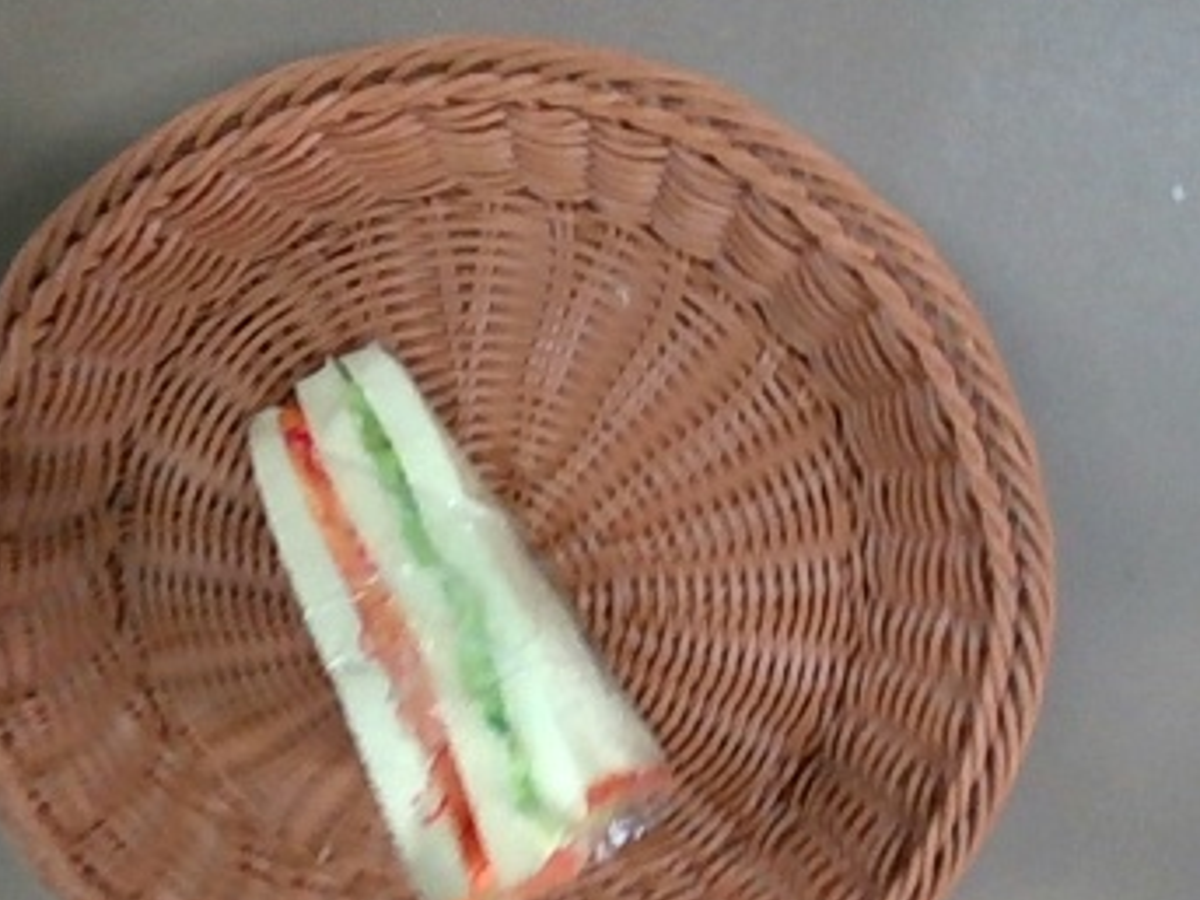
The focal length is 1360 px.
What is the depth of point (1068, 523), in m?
0.388
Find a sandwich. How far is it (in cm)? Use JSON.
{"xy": [442, 635], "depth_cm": 31.4}
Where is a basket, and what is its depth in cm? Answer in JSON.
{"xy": [827, 351], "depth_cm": 35.4}
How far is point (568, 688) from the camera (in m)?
0.314
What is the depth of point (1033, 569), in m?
0.333
